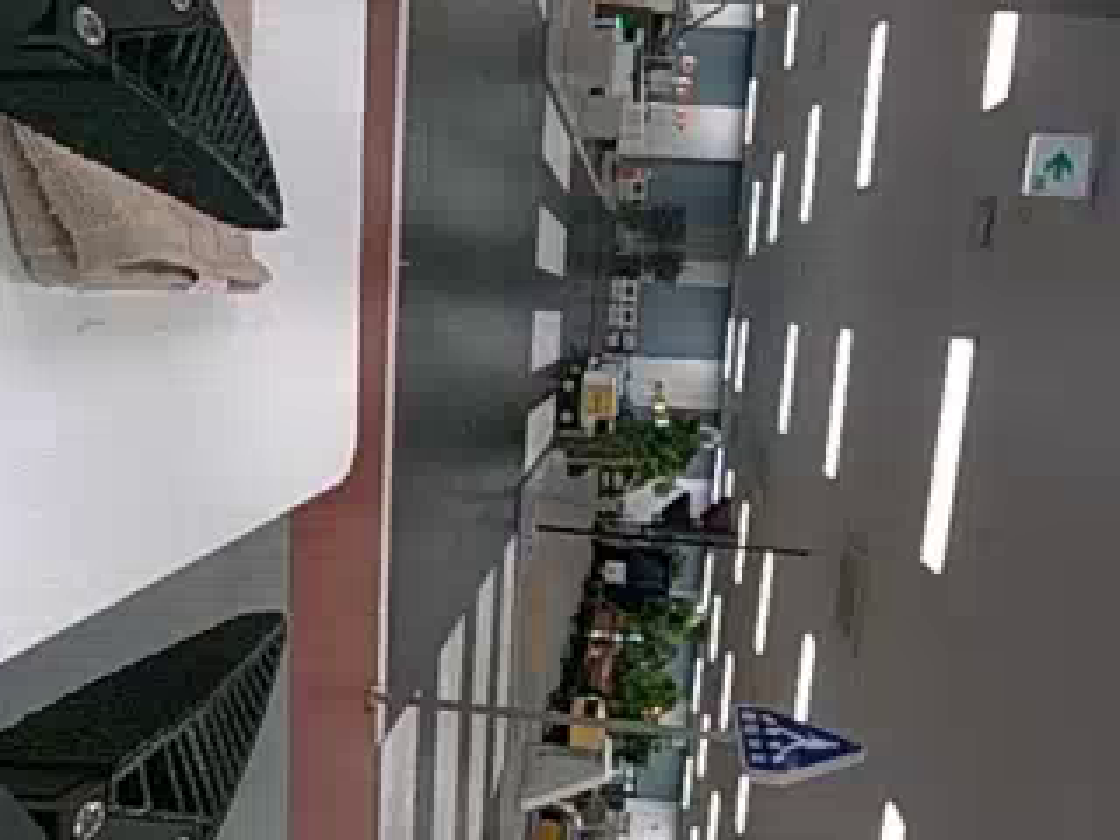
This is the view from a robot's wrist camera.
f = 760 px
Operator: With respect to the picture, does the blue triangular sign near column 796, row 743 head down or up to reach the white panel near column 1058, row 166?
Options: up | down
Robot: up
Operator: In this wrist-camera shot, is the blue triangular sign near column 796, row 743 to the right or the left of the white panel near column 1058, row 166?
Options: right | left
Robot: left
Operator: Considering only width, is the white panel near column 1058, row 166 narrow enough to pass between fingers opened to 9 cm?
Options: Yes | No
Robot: No
